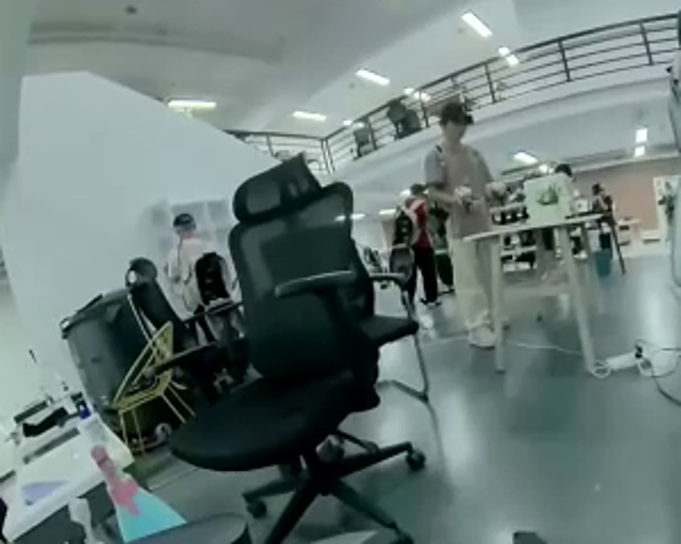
Query: For this image, determine the depth of point (215, 142). (in feet) Roughly is fine.
Result: 14 ft
Query: Determine whether point (481, 92) is positioned at a distance of less than 10 ft from the camera. Return a boolean.
Result: False
Query: is point (404, 347) nearer to camera compared to point (406, 488)
Return a boolean.
Result: False
Query: Depth of point (534, 467) from the viewer in feet? Roughly is fine.
Result: 3 ft
Query: camera to point (479, 404) distance pls
(in feet) Roughly is fine.
Result: 5 ft
Query: What is the direct line distance between point (406, 488) and point (479, 404) in feet? Roughly is fine.
Result: 2 ft
